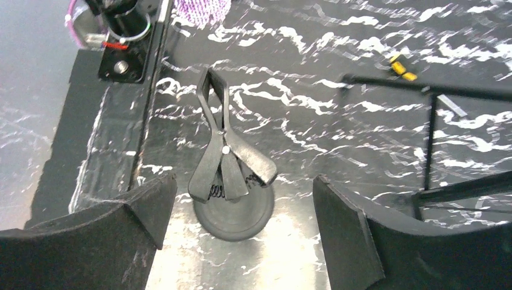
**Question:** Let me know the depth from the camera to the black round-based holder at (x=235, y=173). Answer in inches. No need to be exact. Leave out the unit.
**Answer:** 6

